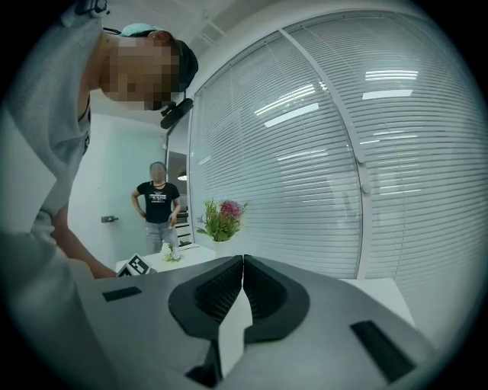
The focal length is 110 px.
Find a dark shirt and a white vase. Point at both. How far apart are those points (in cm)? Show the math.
Dark shirt: pixel (158, 201), depth ≈ 106.8 cm
White vase: pixel (224, 248), depth ≈ 32.9 cm
Offset across the image ≈ 87.4 cm
Depth offset = 106.8 - 32.9 = 73.9 cm
Straight-line distance = √(offset across the image² + depth offset²) = √(87.4² + 73.9²) = 114.5 cm
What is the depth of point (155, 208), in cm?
106.0
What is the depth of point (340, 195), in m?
0.355
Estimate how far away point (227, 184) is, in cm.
70.4
